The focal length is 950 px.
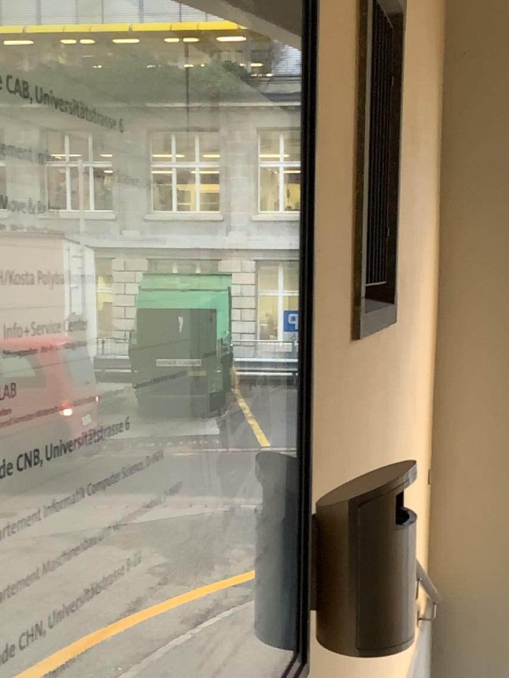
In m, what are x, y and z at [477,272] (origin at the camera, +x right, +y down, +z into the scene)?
(0.94, -0.28, 3.96)

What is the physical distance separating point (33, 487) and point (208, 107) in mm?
502

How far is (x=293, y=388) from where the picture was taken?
1.41 m

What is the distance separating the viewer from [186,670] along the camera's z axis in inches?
39.4

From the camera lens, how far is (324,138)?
5.90 feet

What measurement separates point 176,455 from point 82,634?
0.24m

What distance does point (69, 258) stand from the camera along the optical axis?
2.40 ft

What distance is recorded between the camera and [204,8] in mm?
1018

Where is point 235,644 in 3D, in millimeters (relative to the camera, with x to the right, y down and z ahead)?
(-24, 383, 1184)

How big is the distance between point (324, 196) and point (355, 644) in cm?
82

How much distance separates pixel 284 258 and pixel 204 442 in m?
0.38

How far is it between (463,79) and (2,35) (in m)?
3.57

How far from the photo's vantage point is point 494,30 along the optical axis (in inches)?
153

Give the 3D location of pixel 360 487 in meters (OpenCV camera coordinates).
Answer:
(0.19, 0.26, 1.66)

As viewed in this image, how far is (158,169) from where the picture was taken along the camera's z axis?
900mm

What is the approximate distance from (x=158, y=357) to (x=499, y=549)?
11.2ft

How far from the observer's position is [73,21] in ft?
2.41

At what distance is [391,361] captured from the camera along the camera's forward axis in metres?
2.76
